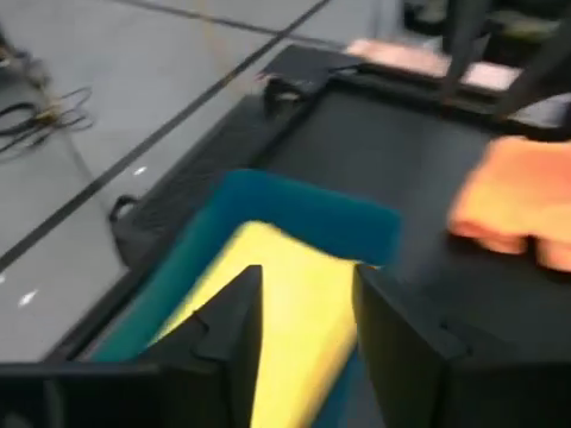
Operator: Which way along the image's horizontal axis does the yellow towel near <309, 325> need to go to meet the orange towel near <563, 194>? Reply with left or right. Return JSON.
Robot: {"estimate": "right"}
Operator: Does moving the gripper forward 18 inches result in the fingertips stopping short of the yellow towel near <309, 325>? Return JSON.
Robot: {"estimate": false}
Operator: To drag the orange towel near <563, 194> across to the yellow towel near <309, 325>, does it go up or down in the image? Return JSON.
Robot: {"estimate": "down"}
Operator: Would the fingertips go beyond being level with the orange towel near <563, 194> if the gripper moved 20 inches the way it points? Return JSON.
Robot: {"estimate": true}
